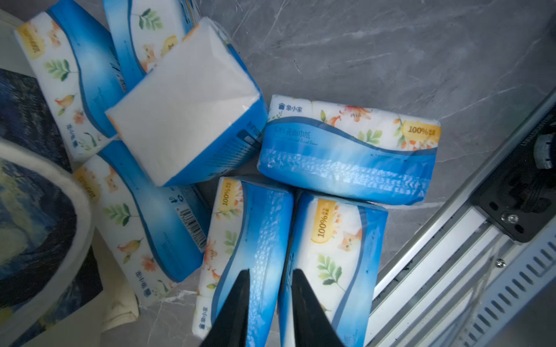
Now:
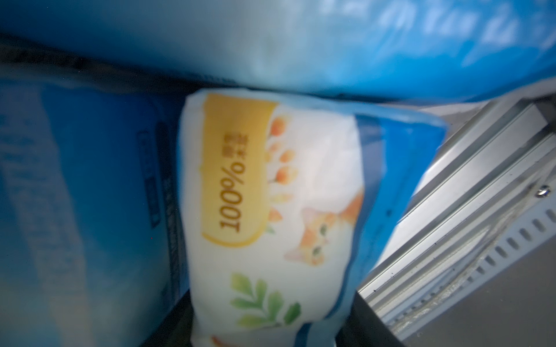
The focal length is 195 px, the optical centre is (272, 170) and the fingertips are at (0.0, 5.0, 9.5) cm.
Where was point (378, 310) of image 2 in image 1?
out of view
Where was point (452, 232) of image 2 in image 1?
[446, 289]
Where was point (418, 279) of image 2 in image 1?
[430, 331]
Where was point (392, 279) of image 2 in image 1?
[409, 328]
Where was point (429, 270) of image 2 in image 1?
[437, 323]
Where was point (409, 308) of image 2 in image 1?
out of view
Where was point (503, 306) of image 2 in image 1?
out of view
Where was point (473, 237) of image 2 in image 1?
[463, 296]
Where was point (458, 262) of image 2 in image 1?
[458, 319]
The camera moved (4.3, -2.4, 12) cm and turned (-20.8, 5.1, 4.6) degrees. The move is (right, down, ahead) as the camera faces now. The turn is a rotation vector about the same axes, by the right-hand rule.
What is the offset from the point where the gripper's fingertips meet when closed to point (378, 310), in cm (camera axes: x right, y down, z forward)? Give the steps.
In image 1: out of view, so can't triangulate
Estimated depth ≈ 19.2 cm
Right of the camera ≈ 10.4 cm
Down from the camera ≈ 12.9 cm
Offset = (right, down, depth) − fingertips = (10.4, 12.9, 19.2) − (0.0, 5.0, 9.5) = (10.4, 7.9, 9.7) cm
Would the fingertips close on that exact spot? no
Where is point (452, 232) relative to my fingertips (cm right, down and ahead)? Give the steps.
In image 1: (446, 289)
Lens distortion: small
Without the rotation = (446, 289) rotated by (20.8, -5.1, -4.6) degrees = (404, 191)
Parallax in x = 404 − 452 = -48 px
Pixels from centre = 404 − 272 = 132 px
Depth = (focal length × move right − pixels from centre × move ahead) / parallax = (195 × 4.3 − 132 × 12) / (-48) = (838.5 − 1584) / (-48) = -745.5 / (-48) = 15.5 cm
Right of the camera ≈ 14.3 cm
Down from the camera ≈ 4.6 cm
Offset = (right, down, depth) − fingertips = (14.3, 4.6, 15.5) − (0.0, 5.0, 9.5) = (14.3, -0.4, 6.0) cm
Would the fingertips close on that exact spot? no
